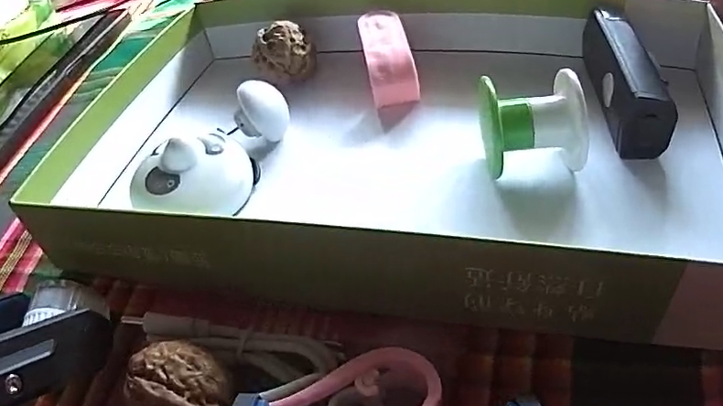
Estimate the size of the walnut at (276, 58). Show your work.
True size ≈ 2.5 cm
Opposite edges: (258, 70), (309, 38)
Size in pixels = √((309 − 258)² + (70 − 38)²) = 60 px
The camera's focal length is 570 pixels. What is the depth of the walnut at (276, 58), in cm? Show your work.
Depth = focal length × true size / size in pixels = 570 × 2.5 / 60 = 23.8 cm
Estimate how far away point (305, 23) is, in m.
0.244
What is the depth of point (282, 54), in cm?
22.0
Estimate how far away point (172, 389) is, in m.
0.126
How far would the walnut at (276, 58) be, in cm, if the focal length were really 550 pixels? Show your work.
Depth = focal length × true size / size in pixels = 550 × 2.5 / 60 = 22.9 cm
